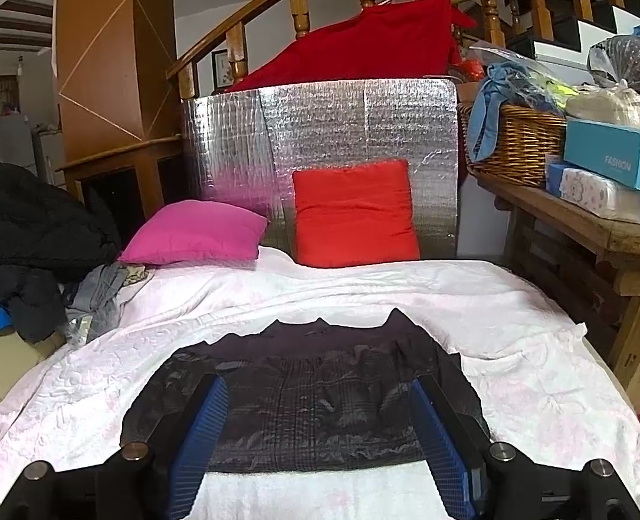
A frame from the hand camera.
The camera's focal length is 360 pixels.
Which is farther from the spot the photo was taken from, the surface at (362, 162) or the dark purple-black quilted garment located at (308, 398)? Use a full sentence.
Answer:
From the camera's viewpoint, the farther of the surface at (362, 162) and the dark purple-black quilted garment located at (308, 398) is the surface at (362, 162).
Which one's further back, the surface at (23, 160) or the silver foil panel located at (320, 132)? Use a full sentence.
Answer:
Comparing how far the surface at (23, 160) and the silver foil panel located at (320, 132) are from the camera, the farther is the surface at (23, 160).
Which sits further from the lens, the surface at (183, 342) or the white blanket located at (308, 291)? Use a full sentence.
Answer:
From the camera's viewpoint, the farther of the white blanket located at (308, 291) and the surface at (183, 342) is the white blanket located at (308, 291).
